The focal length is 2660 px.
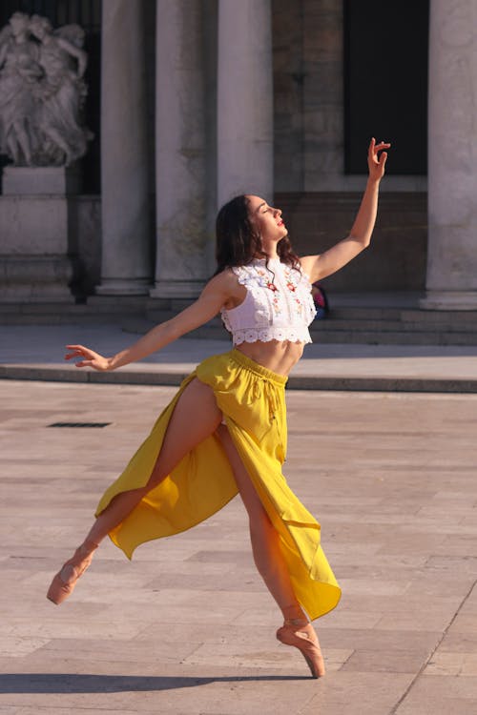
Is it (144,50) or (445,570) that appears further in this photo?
(144,50)

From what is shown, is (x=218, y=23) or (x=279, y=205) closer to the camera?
(x=218, y=23)

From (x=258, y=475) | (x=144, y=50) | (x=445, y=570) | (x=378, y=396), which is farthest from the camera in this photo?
(x=144, y=50)

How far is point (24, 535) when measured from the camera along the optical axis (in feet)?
56.5

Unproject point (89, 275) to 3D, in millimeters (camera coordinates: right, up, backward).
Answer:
(-3153, 1742, -56134)

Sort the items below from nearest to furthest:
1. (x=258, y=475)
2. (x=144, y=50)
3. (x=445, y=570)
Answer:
(x=258, y=475) < (x=445, y=570) < (x=144, y=50)

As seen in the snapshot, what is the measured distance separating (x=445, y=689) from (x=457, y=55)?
31387mm

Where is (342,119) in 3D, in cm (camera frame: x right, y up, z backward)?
(223, 512, -5716)

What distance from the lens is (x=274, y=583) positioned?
11778 mm

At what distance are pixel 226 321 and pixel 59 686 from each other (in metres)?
1.97

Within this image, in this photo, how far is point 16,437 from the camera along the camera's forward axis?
2564 cm

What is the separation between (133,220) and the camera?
5319 centimetres

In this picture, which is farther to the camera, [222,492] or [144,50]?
[144,50]

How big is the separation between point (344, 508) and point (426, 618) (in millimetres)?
5377

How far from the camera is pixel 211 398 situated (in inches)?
475

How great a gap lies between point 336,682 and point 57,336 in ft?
117

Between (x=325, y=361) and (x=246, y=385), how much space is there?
79.7ft

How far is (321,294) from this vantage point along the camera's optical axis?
142ft

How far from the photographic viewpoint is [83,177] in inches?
2272

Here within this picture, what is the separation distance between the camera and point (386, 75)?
5731 centimetres

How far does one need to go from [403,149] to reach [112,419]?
3009cm

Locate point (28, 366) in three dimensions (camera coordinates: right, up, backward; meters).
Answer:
(-2.84, -0.12, -35.91)

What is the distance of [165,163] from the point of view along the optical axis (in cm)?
4978
